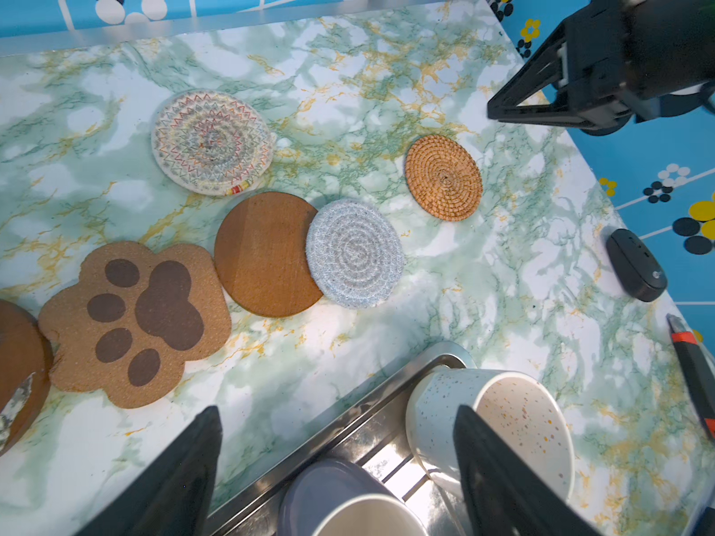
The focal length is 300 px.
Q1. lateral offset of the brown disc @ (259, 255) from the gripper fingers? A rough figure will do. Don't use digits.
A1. Sixty-four millimetres left

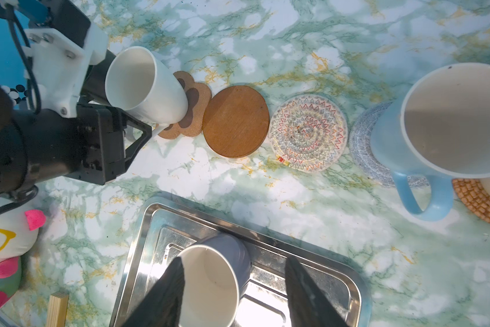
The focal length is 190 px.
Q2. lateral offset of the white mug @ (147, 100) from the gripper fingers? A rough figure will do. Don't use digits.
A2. One hundred two millimetres left

